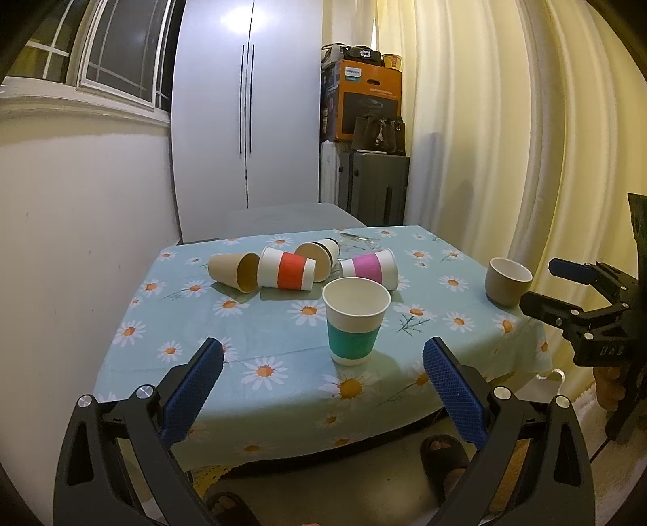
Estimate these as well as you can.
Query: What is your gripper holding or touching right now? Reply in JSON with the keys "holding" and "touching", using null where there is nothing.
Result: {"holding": null, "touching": null}
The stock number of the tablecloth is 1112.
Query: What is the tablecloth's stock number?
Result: The tablecloth's stock number is 1112.
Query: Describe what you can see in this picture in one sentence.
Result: An open gripper with blue pads faces a table covered with a daisy-patterned cloth, on which several paper cups stand or lie, with a tall pale cabinet and cream curtains behind.
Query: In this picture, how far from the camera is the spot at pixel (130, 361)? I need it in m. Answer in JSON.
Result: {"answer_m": 0.254}
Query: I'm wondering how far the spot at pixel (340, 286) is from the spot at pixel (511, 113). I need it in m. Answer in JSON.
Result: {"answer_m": 1.033}
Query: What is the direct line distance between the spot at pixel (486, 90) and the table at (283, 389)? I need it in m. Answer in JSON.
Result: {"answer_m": 1.278}
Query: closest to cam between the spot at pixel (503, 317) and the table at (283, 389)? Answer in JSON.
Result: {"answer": "table at (283, 389)"}
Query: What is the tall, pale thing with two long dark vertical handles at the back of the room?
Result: It is a two-door cabinet or wardrobe.
